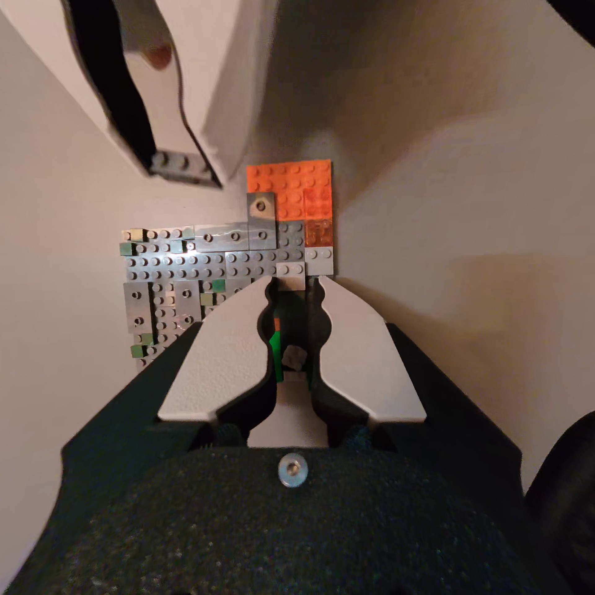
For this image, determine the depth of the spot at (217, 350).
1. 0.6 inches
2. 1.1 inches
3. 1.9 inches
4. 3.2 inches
4
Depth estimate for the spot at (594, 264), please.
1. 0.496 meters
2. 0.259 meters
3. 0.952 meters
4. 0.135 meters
4
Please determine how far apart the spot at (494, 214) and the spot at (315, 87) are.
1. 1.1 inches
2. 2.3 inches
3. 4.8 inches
3
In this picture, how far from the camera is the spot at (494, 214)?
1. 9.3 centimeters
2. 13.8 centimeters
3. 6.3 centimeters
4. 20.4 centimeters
2
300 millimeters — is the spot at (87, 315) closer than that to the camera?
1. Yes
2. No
1
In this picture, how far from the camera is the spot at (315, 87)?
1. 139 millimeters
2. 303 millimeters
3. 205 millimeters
1
